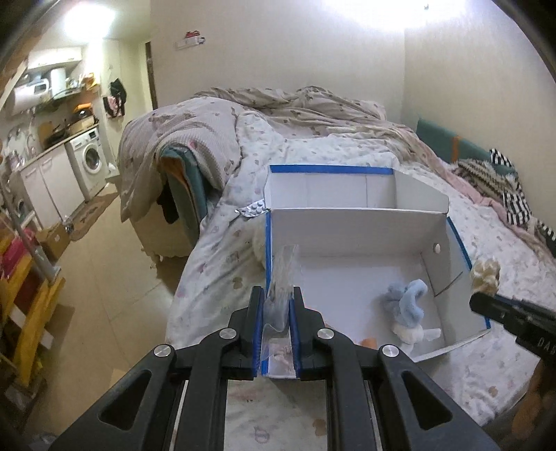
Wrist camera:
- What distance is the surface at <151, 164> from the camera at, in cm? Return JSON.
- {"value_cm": 49.8}
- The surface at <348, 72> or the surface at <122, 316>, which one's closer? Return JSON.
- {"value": "surface at <122, 316>"}
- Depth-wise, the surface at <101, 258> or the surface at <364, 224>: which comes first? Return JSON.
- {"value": "surface at <364, 224>"}
